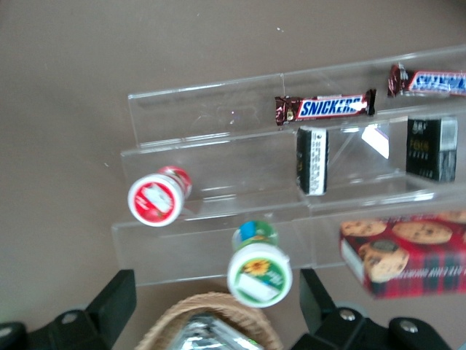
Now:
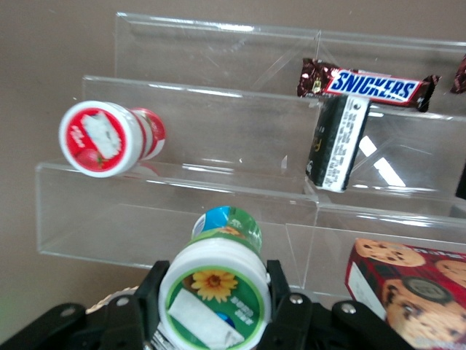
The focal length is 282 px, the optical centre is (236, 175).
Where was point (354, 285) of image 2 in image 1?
[346, 254]
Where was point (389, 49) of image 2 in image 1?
[337, 73]
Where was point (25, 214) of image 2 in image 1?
[88, 264]
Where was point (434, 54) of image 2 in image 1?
[371, 69]
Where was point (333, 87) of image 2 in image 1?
[301, 114]
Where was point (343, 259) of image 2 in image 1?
[336, 238]
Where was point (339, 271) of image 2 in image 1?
[335, 247]
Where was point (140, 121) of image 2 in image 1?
[177, 180]
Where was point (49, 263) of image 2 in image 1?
hidden
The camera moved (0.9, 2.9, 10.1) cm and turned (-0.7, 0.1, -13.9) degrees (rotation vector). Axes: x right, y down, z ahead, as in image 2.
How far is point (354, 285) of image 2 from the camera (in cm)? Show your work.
In image 1: (346, 254)
Lens distortion: small
Corrected for the turn = (346, 254) rotated by (0.7, -0.1, 13.9) degrees = (323, 274)
Parallax in x = 323 − 354 = -31 px
Pixels from centre = 323 − 236 = 87 px
Depth = (focal length × move right − pixels from centre × move ahead) ÷ parallax = (282 × 0.9 − 87 × 10.1) ÷ (-31) = (253.8 − 878.7) ÷ (-31) = -624.9 ÷ (-31) = 20.2 cm
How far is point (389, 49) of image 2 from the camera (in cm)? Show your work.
In image 1: (337, 73)
Lens distortion: small
Corrected for the turn = (337, 73) rotated by (0.7, -0.1, 13.9) degrees = (359, 97)
Parallax in y = 97 − 49 = 48 px
Pixels from centre = 97 − 175 = -78 px
Depth = (focal length × move down − pixels from centre × move ahead) ÷ parallax = (282 × 2.9 − (-78) × 10.1) ÷ 48 = (817.8 − (-787.8)) ÷ 48 = 1605.6 ÷ 48 = 33.4 cm
